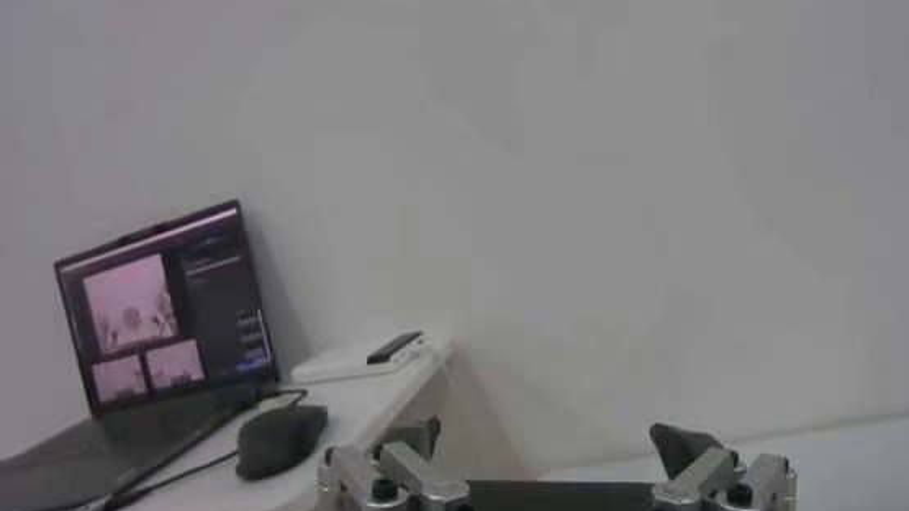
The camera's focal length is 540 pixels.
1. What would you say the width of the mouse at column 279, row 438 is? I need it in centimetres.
6.2 cm.
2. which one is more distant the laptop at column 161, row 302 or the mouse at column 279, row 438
The laptop.
